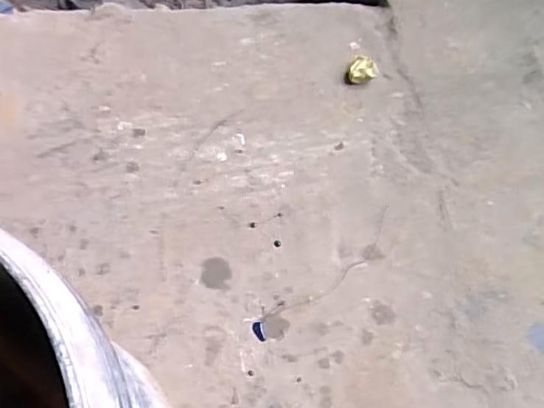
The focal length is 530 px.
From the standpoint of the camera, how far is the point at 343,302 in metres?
0.616

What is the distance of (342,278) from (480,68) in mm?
364

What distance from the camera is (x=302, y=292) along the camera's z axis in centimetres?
62.0

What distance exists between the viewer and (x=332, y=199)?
0.668m

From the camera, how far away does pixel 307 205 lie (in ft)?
2.180

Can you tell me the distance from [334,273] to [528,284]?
227mm

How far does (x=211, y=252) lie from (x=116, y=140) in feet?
0.688

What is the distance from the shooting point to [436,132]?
2.315ft

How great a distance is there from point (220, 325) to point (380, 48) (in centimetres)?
45.0

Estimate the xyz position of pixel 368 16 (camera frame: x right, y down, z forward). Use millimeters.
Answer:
(144, -279, 792)

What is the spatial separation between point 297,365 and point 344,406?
0.065 m

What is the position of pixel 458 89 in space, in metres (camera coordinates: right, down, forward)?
(0.255, -0.157, 0.728)

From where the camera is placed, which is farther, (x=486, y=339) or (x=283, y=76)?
(x=283, y=76)

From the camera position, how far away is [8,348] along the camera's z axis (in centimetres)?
38.6

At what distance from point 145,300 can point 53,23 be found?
47.1 cm

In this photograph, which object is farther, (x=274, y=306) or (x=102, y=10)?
(x=102, y=10)

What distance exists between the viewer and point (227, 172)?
0.687 meters

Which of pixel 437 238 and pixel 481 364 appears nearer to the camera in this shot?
pixel 481 364

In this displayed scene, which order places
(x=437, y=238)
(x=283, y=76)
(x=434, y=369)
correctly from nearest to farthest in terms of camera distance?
(x=434, y=369), (x=437, y=238), (x=283, y=76)

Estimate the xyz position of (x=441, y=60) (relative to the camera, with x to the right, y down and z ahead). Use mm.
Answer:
(236, -201, 740)

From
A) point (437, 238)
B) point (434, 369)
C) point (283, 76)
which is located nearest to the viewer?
point (434, 369)

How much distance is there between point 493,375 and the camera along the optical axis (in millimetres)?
580

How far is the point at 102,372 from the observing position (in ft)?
0.827
